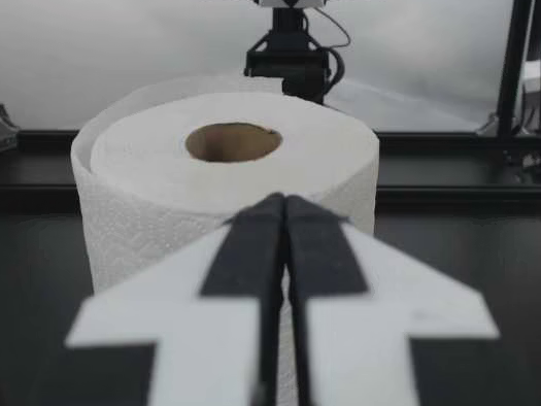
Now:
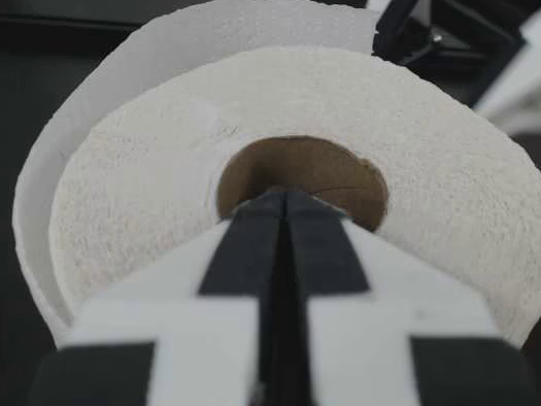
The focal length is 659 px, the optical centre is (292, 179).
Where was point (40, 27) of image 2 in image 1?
[40, 191]
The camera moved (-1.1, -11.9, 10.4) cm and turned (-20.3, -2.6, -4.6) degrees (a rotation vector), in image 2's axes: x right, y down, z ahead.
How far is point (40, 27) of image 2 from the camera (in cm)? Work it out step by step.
Match in image 1: (40, 191)
Lens distortion: small
Corrected for the turn = (40, 191) rotated by (20.3, 2.6, 4.6) degrees = (69, -70)
Shift in y = -70 - 27 = -97 px
Pixels from centre = -70 - 179 = -249 px
Depth = (focal length * move down - pixels from centre * move ahead) / shift = (659 * (-11.9) - (-249) * 10.4) / (-97) = (-7842.1 - (-2589.6)) / (-97) = -5252.5 / (-97) = 54.1 cm
